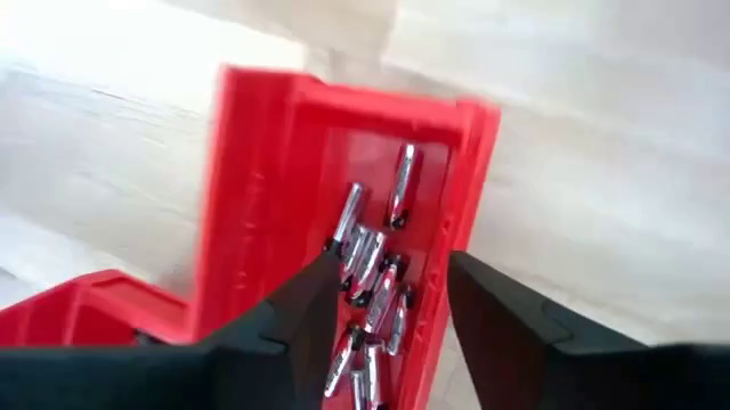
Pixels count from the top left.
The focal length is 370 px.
Query: How far away from the viewer does the surface at (180, 179) sit (inches)? Round it.
Result: 10 in
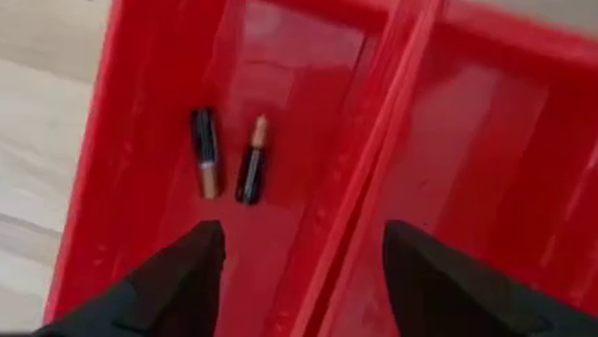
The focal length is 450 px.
Query: How far away from the viewer does the surface at (453, 301) sit (inches)? Round it.
Result: 3 in
